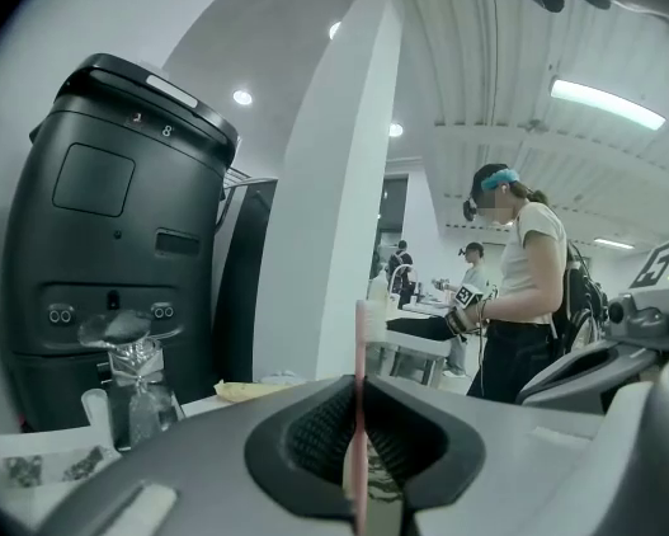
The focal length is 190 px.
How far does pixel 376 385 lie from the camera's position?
3.39 inches

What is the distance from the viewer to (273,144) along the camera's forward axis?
3.72 metres

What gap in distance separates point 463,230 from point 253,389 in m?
5.13

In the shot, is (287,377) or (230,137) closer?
(287,377)

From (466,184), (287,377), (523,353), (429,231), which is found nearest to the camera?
(287,377)

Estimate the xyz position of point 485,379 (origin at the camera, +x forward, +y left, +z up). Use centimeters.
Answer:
(45.1, -49.1, -35.9)

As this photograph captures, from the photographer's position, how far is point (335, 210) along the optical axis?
1.306 ft

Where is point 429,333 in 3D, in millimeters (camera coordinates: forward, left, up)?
(657, -367, -251)

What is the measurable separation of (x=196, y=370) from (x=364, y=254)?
0.57 m

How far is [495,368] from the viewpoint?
1.416ft

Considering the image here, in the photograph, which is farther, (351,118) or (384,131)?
(384,131)

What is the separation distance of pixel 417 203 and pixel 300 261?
195.31 inches

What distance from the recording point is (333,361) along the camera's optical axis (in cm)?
42.7

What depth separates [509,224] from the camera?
55.1cm

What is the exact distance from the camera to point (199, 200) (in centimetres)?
43.8

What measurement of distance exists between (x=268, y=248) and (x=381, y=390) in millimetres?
489

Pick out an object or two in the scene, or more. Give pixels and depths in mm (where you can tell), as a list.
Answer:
- tall black machine [114, 244]
- thin pink toothbrush [358, 409]: 92 mm

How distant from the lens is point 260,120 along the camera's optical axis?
3.60 meters
